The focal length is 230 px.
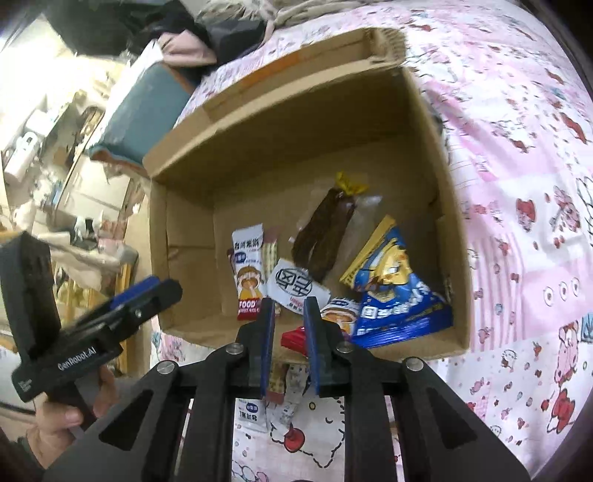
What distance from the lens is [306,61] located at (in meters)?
0.24

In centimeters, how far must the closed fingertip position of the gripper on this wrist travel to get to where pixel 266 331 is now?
4.1

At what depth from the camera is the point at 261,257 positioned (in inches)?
9.79

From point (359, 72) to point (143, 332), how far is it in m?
1.64

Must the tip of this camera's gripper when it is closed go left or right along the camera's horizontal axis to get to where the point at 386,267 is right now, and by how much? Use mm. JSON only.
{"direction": "right", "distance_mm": 69}

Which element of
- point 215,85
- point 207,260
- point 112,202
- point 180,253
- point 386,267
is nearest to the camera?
point 386,267

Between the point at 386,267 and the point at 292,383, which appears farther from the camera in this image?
the point at 292,383

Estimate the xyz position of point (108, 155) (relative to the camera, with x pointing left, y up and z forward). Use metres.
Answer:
(0.438, 0.223, 0.400)

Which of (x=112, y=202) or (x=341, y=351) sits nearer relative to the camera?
(x=341, y=351)

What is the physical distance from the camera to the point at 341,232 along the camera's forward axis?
0.21 m

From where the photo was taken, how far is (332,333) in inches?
3.49

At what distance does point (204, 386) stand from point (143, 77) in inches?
34.09

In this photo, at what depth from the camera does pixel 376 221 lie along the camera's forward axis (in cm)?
20.7

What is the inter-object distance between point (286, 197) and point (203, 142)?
0.368 feet

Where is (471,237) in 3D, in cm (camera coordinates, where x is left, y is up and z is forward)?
(-17.3, 0.9, 16.4)

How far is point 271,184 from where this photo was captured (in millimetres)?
267

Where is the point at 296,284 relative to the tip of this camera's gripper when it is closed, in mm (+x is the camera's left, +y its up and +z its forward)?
(-9, -4, 113)

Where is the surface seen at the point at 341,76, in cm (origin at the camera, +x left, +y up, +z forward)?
(-3.7, 11.5, 12.0)

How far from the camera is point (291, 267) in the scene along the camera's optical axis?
24.5cm

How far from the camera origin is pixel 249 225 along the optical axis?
0.28 m

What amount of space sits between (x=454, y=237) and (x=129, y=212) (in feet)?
8.48

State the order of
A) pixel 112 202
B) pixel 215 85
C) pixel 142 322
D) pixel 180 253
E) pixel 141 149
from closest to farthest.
1. pixel 142 322
2. pixel 180 253
3. pixel 141 149
4. pixel 215 85
5. pixel 112 202

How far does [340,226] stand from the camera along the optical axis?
0.21 meters

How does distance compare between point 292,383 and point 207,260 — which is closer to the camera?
point 292,383

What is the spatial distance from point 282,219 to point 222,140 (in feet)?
0.36

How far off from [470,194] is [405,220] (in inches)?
3.11

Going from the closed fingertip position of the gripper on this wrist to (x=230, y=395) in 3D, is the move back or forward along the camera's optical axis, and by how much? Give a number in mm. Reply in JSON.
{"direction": "back", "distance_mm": 70}
